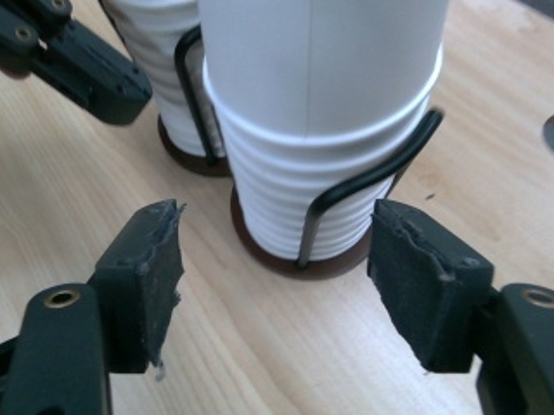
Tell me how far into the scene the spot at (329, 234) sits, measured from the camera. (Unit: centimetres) 20.2
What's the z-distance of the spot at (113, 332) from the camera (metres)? 0.070
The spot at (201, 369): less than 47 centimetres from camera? yes
